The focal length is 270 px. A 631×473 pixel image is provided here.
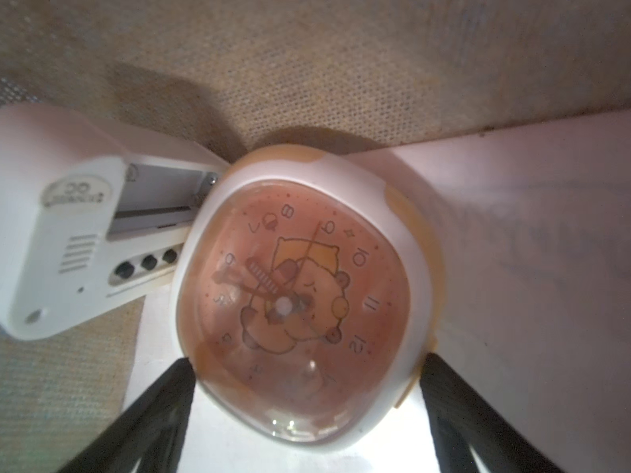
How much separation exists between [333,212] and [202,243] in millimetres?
51

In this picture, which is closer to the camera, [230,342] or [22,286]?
[22,286]

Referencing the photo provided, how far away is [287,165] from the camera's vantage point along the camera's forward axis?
91 millimetres

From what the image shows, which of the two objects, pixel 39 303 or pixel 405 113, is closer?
pixel 39 303

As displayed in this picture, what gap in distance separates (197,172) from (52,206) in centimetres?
5.1

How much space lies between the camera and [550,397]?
0.105 meters

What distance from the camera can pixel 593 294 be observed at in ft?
0.336

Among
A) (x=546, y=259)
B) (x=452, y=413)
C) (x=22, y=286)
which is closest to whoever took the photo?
(x=22, y=286)

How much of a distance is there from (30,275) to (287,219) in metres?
0.070

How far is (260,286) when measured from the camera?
98mm

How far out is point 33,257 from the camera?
59mm

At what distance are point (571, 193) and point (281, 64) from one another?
4.48 inches

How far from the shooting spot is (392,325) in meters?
0.087

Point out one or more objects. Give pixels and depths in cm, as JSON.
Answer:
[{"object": "alarm clock", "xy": [296, 295], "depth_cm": 9.5}, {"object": "white boxy digital clock", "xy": [40, 245], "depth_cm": 5.9}]

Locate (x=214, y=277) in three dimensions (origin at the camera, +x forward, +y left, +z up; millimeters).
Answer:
(102, 40, -15)

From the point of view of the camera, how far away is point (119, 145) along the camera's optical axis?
6.9 cm

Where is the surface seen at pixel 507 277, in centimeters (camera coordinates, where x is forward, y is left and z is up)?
(11.0, -7.4, -1.5)

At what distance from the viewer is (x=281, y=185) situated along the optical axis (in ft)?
0.308
